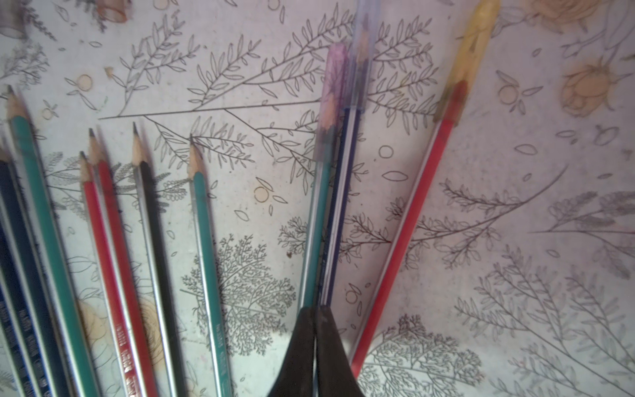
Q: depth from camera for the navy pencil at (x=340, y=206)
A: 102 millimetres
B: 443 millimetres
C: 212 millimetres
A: A: 102 millimetres
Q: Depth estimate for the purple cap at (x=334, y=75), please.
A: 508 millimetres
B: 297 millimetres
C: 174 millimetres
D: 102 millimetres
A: D: 102 millimetres
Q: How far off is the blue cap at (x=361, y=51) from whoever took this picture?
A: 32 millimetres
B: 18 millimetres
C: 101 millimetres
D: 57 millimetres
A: C: 101 millimetres
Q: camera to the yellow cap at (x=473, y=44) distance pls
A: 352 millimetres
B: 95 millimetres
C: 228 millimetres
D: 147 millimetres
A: B: 95 millimetres
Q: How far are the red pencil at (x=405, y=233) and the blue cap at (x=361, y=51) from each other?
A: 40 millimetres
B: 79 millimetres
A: B: 79 millimetres
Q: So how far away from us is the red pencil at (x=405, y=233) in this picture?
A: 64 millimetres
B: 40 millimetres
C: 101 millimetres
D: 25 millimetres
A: C: 101 millimetres
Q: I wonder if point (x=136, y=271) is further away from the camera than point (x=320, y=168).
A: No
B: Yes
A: B: Yes
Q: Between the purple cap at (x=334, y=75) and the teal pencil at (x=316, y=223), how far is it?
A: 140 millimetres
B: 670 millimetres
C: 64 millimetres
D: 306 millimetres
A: C: 64 millimetres
